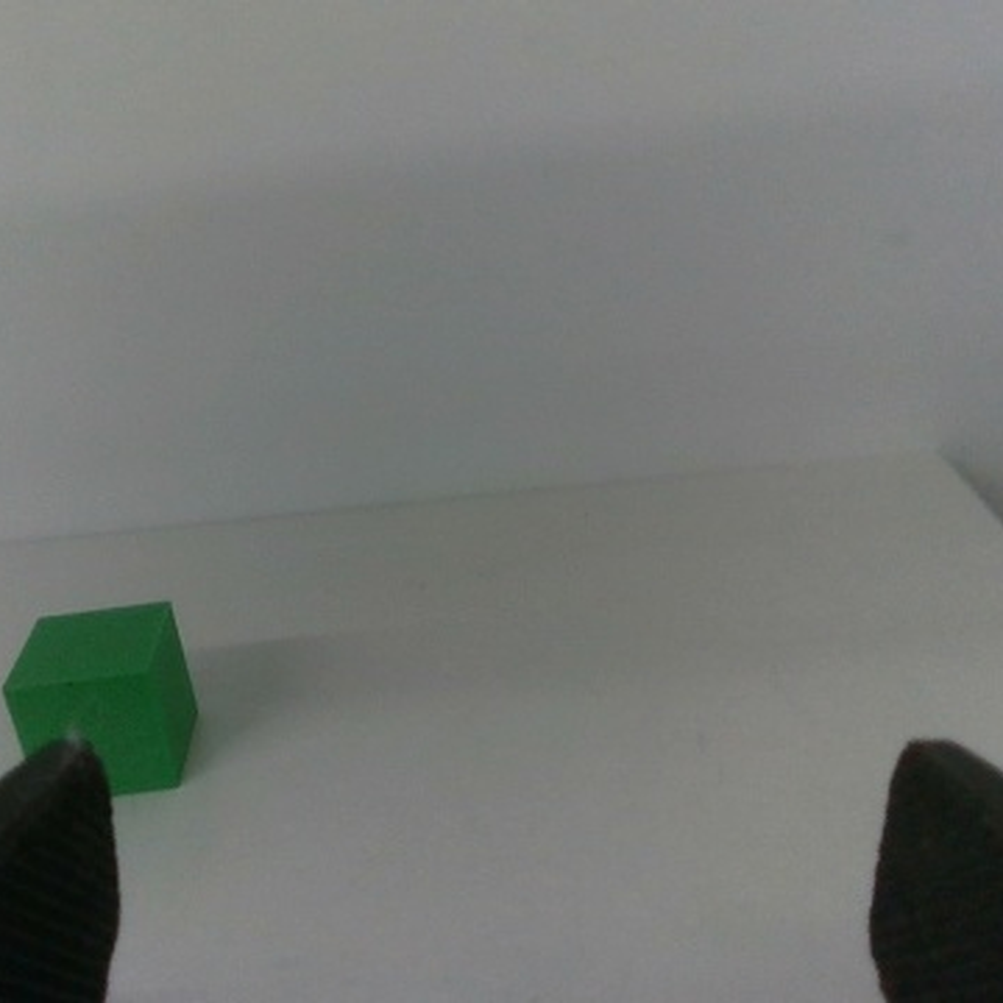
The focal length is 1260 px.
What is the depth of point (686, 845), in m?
0.39
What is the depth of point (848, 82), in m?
0.56
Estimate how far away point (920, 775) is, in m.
0.11
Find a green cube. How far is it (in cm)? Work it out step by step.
Position in the image: (101, 700)
Edges: (12, 716), (194, 691)
Span in the image = √((194 - 12)² + (716 - 691)²) = 184 px
Real span ≈ 6.6 cm
Distance = focal length × real span / span in the image = 1260 × 6.6 / 184 = 45.2 cm
